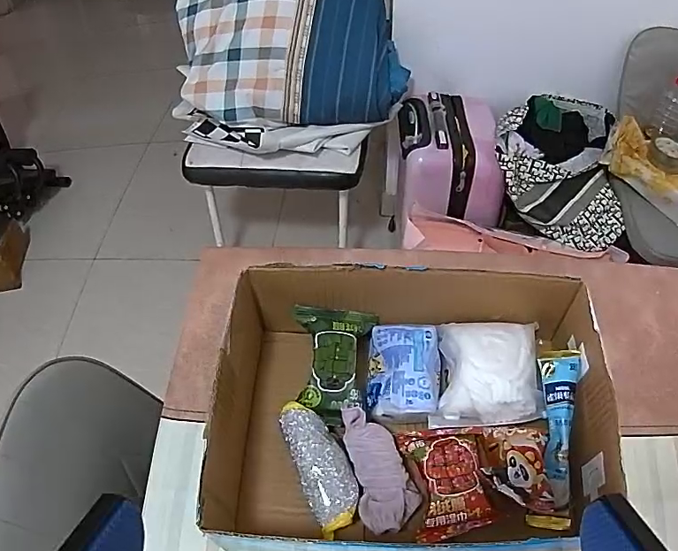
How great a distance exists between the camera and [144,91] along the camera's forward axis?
235.7 centimetres

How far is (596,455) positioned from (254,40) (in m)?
1.120

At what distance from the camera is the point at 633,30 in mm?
1124

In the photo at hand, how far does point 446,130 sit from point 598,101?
0.473 m

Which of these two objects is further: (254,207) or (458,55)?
(254,207)

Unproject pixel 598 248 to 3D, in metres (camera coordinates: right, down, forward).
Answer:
(0.611, -0.076, 1.194)

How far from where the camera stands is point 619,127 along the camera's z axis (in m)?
1.227

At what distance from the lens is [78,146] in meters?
2.132

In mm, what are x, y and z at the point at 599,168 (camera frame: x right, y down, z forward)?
(654, -284, 1258)

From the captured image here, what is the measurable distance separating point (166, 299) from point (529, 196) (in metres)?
1.053

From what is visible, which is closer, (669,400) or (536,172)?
(669,400)

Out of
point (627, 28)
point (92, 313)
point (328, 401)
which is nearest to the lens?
point (328, 401)

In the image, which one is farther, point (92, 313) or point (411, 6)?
point (92, 313)

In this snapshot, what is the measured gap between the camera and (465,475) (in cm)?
45.5

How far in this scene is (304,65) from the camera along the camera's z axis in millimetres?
1187

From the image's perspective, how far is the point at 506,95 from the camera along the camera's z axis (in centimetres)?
135.3

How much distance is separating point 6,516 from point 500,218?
1.182 meters

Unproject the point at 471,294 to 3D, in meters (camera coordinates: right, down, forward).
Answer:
(0.135, 0.019, 0.548)

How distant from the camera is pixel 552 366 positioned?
0.494 metres

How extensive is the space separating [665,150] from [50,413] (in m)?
1.320

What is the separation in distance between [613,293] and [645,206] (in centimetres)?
68.6

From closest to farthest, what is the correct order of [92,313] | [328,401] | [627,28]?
[328,401], [627,28], [92,313]

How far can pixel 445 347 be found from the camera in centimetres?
53.9
